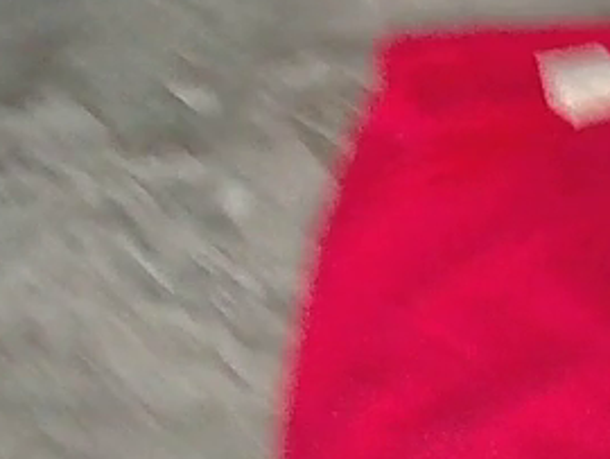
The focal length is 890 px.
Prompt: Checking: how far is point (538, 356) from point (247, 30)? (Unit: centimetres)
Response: approx. 25.0 centimetres

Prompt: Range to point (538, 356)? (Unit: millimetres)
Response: approx. 322 millimetres

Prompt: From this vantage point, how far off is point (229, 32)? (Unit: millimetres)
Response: approx. 487 millimetres

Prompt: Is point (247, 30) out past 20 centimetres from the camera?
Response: yes

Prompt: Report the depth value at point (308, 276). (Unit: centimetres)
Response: approx. 41.8 centimetres

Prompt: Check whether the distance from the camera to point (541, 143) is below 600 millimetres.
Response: yes

